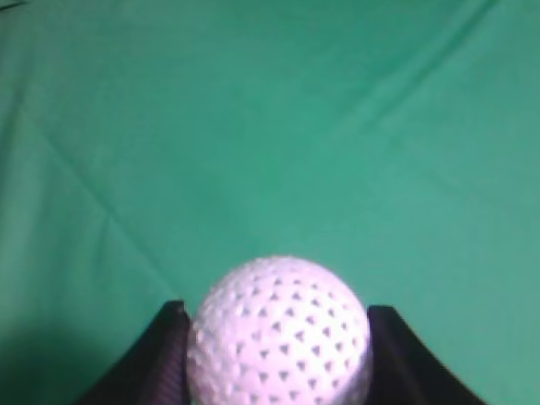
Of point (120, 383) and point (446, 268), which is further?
point (446, 268)

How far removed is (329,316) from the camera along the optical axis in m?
0.104

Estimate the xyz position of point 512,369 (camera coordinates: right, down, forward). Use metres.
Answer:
(0.109, 0.075, 0.241)

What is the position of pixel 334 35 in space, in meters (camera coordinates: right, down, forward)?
(0.049, -0.127, 0.401)

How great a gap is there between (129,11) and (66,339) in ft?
1.035

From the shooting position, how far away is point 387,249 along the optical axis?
0.292 metres

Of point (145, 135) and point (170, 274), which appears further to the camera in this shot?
point (145, 135)

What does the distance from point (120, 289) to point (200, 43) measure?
0.723ft

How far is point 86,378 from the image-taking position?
11.93 inches

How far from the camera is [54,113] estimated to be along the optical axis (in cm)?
43.8

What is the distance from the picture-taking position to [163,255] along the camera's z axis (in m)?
0.335

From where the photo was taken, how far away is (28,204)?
381 mm

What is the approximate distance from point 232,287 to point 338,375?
2.7 centimetres

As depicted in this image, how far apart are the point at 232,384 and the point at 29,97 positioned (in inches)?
16.22

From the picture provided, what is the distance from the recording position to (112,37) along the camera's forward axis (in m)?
0.485

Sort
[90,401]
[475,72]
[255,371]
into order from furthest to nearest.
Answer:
[475,72] > [255,371] > [90,401]

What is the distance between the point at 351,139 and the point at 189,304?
143 millimetres

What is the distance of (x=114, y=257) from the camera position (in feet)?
1.134

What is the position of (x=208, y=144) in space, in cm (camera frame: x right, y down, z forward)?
(-4.3, -4.1, 37.7)

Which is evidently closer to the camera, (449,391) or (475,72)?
(449,391)

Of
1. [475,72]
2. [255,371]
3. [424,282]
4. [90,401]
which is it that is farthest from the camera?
[475,72]

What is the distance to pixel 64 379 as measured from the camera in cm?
30.7

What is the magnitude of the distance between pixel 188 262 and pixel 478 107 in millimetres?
202
